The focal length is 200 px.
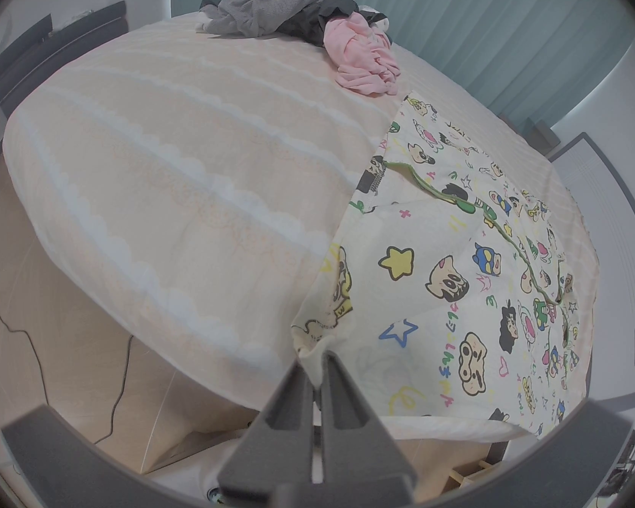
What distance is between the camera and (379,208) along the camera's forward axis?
143mm

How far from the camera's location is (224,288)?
10.5 cm

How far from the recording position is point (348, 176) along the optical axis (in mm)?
159

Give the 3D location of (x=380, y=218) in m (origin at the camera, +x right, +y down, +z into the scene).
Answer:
(0.045, -0.026, 0.137)

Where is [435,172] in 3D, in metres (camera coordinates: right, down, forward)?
(0.132, -0.091, 0.191)

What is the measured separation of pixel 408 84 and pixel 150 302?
57.0 centimetres

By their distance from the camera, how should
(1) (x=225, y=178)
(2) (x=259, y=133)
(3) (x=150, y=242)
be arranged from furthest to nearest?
(2) (x=259, y=133), (1) (x=225, y=178), (3) (x=150, y=242)

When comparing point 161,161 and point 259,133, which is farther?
point 259,133

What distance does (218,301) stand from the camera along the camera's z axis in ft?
0.337

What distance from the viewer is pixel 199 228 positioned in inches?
4.37

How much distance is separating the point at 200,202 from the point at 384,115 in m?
0.252

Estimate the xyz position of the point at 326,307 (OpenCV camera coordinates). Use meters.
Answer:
(0.005, 0.031, 0.111)

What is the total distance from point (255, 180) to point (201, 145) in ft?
0.193

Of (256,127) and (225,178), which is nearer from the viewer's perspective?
(225,178)

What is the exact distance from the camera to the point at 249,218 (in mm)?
122

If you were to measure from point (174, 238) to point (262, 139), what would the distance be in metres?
0.107

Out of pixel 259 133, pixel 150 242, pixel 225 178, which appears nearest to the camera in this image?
pixel 150 242

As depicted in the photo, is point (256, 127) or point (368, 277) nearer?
point (368, 277)

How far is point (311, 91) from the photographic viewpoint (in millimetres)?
203

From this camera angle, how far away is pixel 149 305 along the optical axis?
0.317ft

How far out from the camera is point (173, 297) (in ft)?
0.322

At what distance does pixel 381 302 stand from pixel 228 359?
9.8cm

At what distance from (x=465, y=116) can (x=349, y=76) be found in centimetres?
44.3
